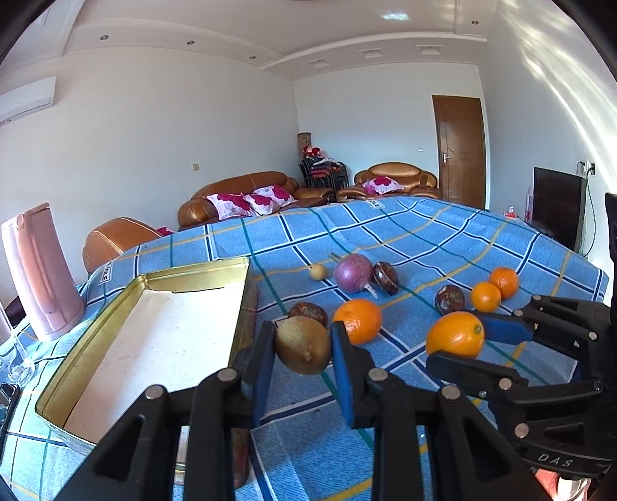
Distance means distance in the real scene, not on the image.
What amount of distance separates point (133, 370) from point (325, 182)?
4.017m

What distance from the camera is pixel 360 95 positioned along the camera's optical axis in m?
3.657

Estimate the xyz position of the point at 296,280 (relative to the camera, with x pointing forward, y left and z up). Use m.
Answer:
(0.350, 0.017, -0.044)

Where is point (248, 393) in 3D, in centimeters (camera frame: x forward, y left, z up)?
(6.8, 1.9, -4.6)

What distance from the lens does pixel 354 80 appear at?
358.3 cm

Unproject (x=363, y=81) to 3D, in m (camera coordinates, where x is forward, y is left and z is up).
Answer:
(3.530, -0.993, 3.040)

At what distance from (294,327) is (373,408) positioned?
0.169 feet

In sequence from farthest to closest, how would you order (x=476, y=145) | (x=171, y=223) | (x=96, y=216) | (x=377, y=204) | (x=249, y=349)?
(x=476, y=145) > (x=171, y=223) > (x=96, y=216) > (x=377, y=204) > (x=249, y=349)

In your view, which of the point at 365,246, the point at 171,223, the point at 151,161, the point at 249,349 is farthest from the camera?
the point at 171,223

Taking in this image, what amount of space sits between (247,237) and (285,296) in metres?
0.181

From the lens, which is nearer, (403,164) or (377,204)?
(377,204)

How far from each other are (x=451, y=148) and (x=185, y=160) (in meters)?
4.005

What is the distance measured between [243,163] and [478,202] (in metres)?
3.908

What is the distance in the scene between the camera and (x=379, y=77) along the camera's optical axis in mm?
3376

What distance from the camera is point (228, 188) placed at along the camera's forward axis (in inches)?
110.34

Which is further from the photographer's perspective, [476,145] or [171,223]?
[476,145]

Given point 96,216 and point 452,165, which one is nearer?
point 96,216

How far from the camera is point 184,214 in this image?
94.25 inches

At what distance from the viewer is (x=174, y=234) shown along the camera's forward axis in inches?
17.57

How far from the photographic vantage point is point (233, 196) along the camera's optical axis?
2.485m

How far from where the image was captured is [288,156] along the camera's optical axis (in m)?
4.169

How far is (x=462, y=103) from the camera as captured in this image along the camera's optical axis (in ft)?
9.612

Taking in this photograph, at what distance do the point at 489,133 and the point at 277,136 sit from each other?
3661mm
